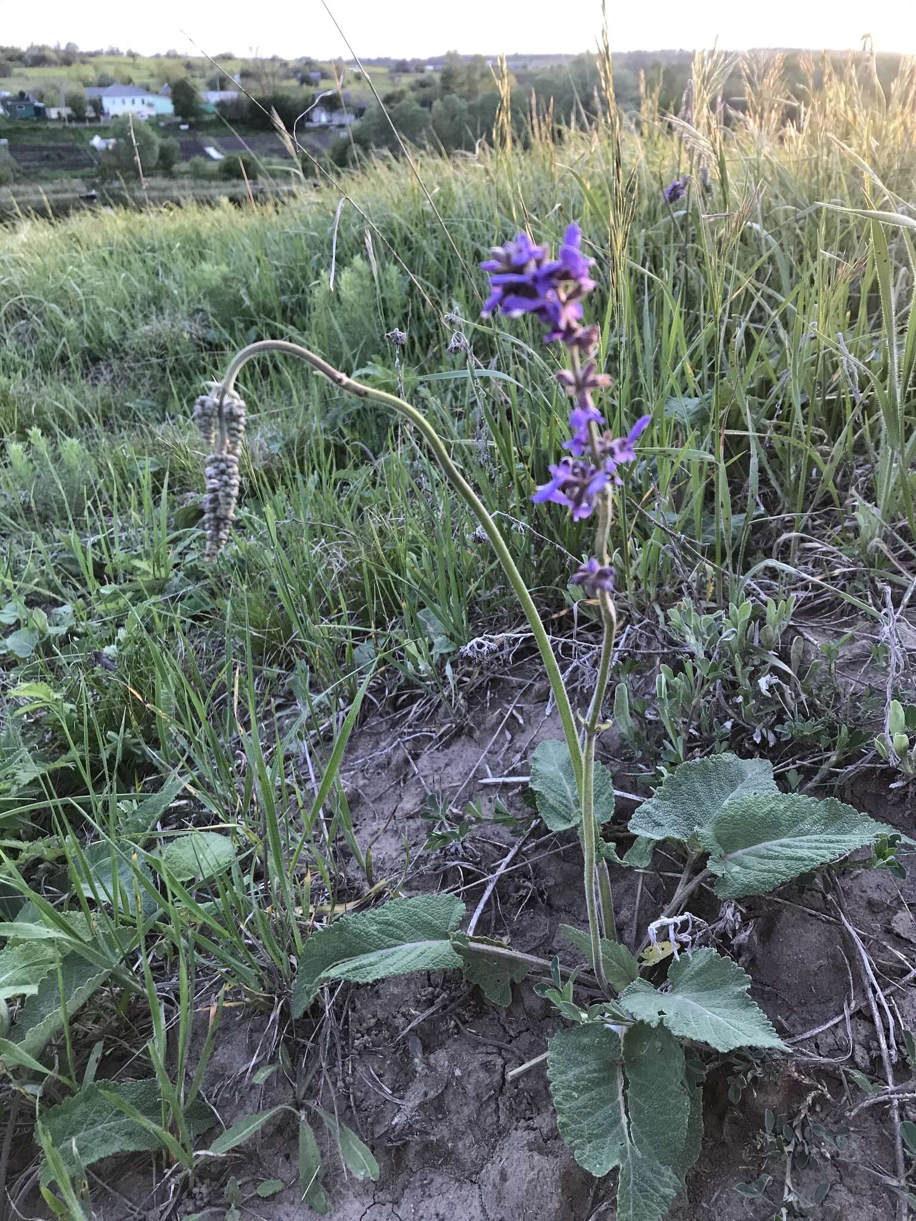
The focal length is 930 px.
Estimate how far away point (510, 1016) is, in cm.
55.8
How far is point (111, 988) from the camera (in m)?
0.585
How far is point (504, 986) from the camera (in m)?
0.539
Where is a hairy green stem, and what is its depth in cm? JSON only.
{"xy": [596, 708], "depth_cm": 41.6}
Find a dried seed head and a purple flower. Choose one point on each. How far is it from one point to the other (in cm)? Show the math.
Dried seed head: pixel (221, 461), depth ≈ 38.8 cm
Purple flower: pixel (541, 285), depth ≈ 32.5 cm
Difference in the image plane ≈ 13.8 cm
Depth difference = 38.8 - 32.5 = 6.3 cm
Straight-line distance = sqrt(difference in the image plane^2 + depth difference^2) = sqrt(13.8^2 + 6.3^2) = 15.2 cm
